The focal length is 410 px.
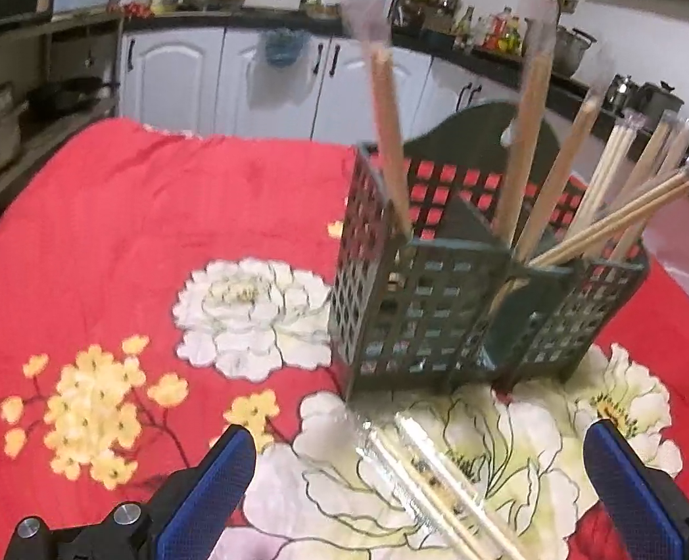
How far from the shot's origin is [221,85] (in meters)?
1.421

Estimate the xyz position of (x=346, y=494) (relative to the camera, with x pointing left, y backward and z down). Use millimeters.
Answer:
(2, -170, 99)

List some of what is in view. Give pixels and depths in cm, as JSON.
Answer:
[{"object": "red flowered cloth", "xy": [105, 271], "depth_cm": 26.7}, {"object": "dark green lattice utensil holder", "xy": [482, 310], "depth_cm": 19.5}]

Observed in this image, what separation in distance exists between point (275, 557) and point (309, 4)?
80.78 inches

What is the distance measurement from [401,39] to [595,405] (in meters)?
1.566

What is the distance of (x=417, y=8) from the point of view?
5.478ft

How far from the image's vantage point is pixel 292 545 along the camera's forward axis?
14.6cm

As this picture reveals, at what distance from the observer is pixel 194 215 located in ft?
1.121

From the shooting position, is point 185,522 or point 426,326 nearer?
point 185,522

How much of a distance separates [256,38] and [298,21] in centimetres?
16.7

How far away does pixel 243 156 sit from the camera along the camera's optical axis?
471 mm

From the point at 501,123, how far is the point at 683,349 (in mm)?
306

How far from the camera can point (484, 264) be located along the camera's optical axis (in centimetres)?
17.8

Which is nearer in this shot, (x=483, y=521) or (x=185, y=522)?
(x=185, y=522)

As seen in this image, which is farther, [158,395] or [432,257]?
[158,395]

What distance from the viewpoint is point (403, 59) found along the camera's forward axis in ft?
4.721

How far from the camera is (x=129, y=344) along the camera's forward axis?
0.222 metres

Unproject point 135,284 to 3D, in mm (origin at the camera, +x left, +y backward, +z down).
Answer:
(150, -262, 0)
